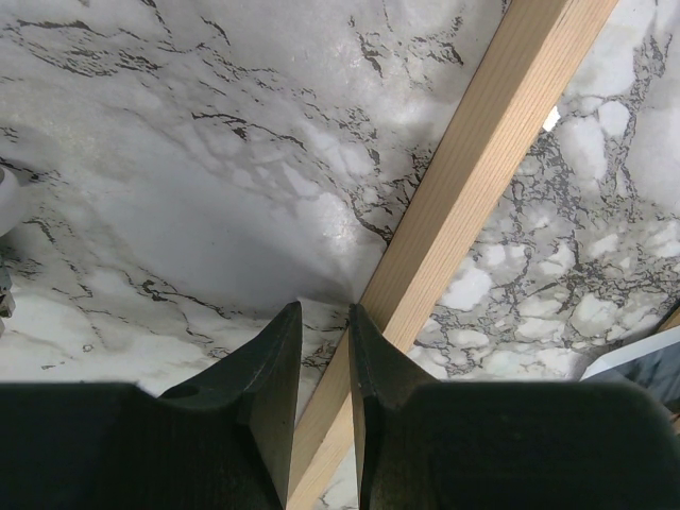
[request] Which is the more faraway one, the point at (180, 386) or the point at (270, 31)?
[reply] the point at (270, 31)
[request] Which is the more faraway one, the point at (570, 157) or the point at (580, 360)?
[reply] the point at (580, 360)
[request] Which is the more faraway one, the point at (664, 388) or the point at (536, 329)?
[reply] the point at (664, 388)
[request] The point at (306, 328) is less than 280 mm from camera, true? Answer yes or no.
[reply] yes
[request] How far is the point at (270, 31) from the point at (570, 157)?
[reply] about 114 mm
